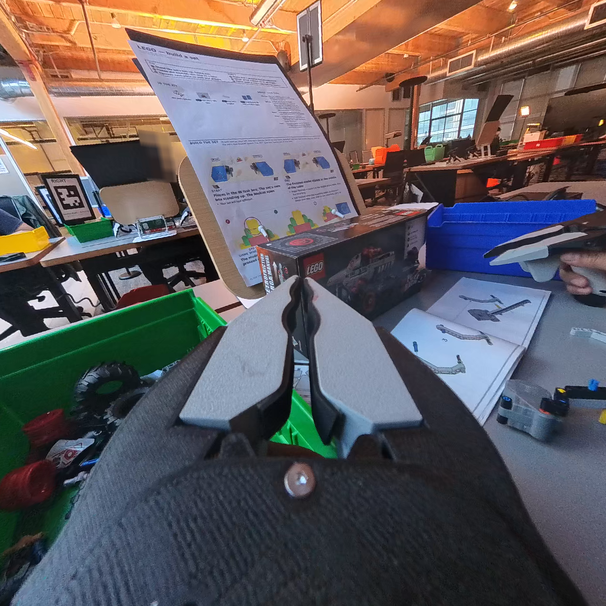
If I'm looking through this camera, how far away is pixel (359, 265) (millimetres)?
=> Approximately 338 millimetres.
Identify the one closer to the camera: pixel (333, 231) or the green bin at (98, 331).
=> It's the green bin at (98, 331).
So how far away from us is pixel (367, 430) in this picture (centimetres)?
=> 6.3 centimetres from the camera.
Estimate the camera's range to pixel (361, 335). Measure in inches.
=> 3.6 inches, roughly.
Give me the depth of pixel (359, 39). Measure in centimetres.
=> Around 440.3 centimetres.
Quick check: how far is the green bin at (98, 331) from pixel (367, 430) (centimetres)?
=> I'd say 32.6 centimetres.
